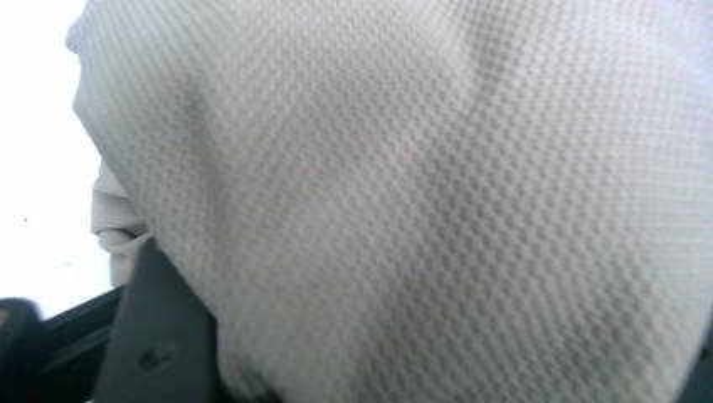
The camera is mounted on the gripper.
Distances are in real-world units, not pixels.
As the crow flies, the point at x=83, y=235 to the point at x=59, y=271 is 1.3 centimeters.
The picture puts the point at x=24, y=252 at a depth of 12.3 centimeters.
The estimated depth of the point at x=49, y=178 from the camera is 13.4 centimeters.
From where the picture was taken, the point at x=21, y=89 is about 14.6 centimeters away.
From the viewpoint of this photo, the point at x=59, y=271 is 12.3 centimeters away.
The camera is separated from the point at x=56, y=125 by 14.2 centimeters.
